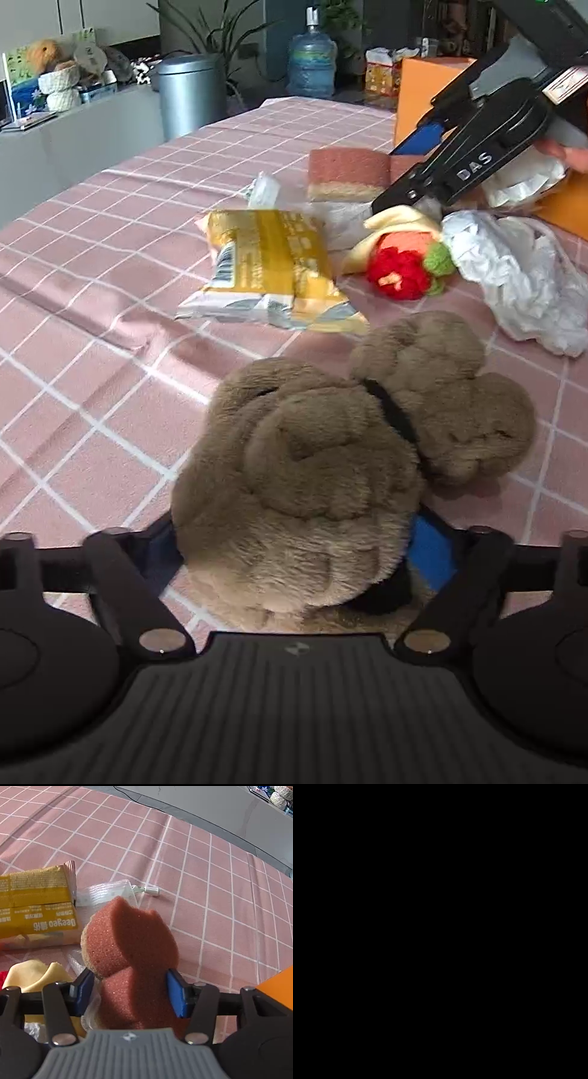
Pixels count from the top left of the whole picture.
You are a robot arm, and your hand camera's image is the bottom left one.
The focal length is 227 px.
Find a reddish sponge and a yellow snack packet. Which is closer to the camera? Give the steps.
Reddish sponge: pixel (131, 946), depth ≈ 12.6 cm
Yellow snack packet: pixel (17, 904), depth ≈ 16.5 cm
Compare the depths: 12.6 < 16.5
Closer: reddish sponge
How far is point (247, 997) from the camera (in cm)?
7.7
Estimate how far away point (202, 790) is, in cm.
109.1
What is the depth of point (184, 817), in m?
1.20
